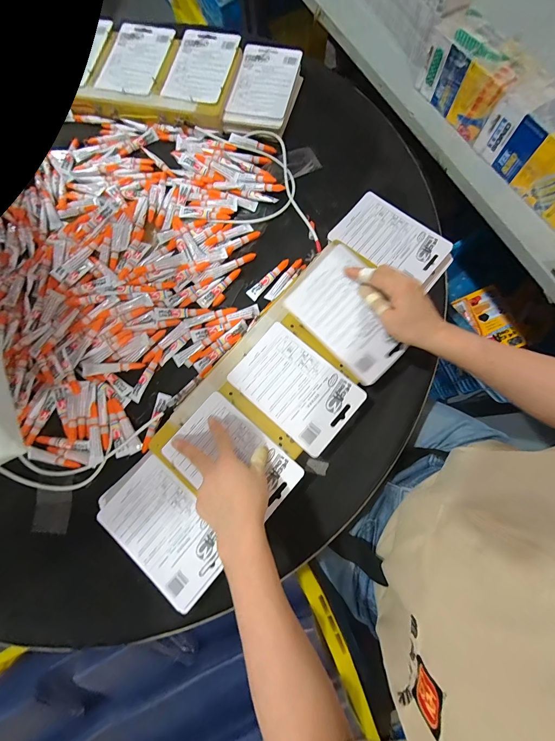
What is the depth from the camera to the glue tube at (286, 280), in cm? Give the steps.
Opposite edges: (302, 260), (266, 300)
True span across the view ≈ 8.7 cm
Span in the image = √((302 − 266)² + (300 − 260)²) = 54 px
Focal length ≈ 310 px
Depth = focal length × true span ÷ span in the image = 310 × 8.7 ÷ 54 = 49.9 cm
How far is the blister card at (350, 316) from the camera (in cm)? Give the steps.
Opposite edges: (307, 271), (397, 359)
True span across the view ≈ 17.0 cm
Span in the image = √((397 − 307)² + (359 − 271)²) = 126 px
Depth = focal length × true span ÷ span in the image = 310 × 17.0 ÷ 126 = 41.8 cm
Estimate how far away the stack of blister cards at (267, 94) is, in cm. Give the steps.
Opposite edges: (275, 47), (246, 132)
True span across the view ≈ 17.0 cm
Span in the image = √((275 − 246)² + (132 − 47)²) = 90 px
Depth = focal length × true span ÷ span in the image = 310 × 17.0 ÷ 90 = 58.6 cm
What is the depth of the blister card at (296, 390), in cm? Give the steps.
Opposite edges: (251, 348), (342, 428)
True span across the view ≈ 16.8 cm
Span in the image = √((342 − 251)² + (428 − 348)²) = 121 px
Depth = focal length × true span ÷ span in the image = 310 × 16.8 ÷ 121 = 43.0 cm
